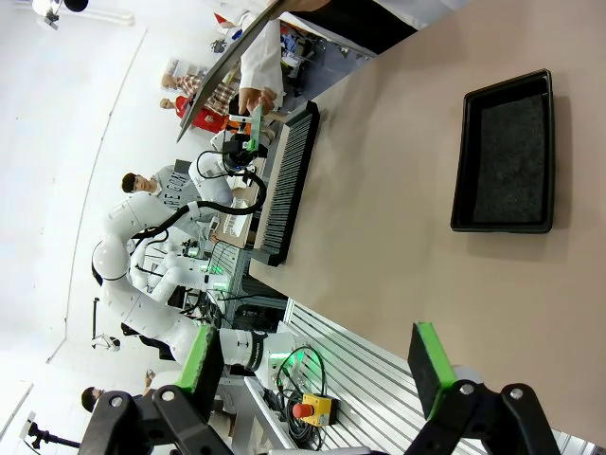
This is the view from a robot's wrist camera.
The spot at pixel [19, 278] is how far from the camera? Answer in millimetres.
Maybe 4024 millimetres.

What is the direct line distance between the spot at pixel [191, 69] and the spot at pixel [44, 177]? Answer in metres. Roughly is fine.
~2.95 metres

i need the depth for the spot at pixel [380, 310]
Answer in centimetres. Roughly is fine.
The camera is 52 centimetres from the spot at pixel [380, 310].

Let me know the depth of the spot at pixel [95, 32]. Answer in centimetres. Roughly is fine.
The camera is 406 centimetres from the spot at pixel [95, 32].

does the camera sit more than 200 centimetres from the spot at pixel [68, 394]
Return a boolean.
True

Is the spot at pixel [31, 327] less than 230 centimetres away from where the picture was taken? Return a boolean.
False

